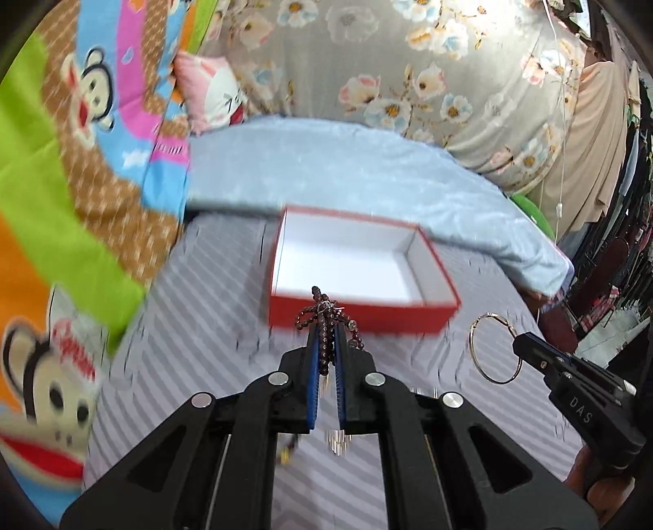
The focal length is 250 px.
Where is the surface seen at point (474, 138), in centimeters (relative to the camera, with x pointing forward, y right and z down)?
(99.6, 74.9, -64.3)

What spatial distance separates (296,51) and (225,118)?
0.43 meters

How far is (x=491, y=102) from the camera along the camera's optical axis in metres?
0.84

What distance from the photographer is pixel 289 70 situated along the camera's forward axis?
2.777ft

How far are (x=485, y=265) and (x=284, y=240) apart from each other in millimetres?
439

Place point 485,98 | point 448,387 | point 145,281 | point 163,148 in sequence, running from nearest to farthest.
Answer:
point 448,387, point 145,281, point 163,148, point 485,98

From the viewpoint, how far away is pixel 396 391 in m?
0.07

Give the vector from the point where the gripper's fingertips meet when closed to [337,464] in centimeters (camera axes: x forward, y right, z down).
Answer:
(4.9, 1.0, 15.2)

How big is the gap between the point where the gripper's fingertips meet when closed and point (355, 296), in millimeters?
223

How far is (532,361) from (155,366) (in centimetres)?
35.1

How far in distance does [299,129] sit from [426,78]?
637mm

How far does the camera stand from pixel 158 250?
0.37m

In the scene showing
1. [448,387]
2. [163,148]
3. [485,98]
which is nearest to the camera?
[448,387]

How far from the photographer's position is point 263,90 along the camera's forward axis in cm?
91.3

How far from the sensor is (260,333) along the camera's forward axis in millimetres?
277

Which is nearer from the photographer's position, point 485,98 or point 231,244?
point 231,244

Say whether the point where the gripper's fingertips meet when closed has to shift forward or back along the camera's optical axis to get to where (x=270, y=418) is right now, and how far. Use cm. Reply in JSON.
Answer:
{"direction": "back", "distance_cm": 7.3}

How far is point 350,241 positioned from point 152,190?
1.277ft

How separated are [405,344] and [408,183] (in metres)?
0.52

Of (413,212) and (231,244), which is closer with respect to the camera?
(231,244)

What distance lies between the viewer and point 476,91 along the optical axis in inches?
32.60

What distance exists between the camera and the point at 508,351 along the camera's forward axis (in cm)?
30.5

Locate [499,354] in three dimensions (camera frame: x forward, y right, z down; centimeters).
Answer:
(30.0, 26.5, 13.8)

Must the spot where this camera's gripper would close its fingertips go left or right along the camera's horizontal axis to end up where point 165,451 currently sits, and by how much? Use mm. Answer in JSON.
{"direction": "left", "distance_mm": 42}

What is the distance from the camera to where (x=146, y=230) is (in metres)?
0.37

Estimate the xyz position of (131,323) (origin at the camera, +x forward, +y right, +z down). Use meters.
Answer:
(0.238, -0.245, 0.073)

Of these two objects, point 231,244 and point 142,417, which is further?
point 231,244
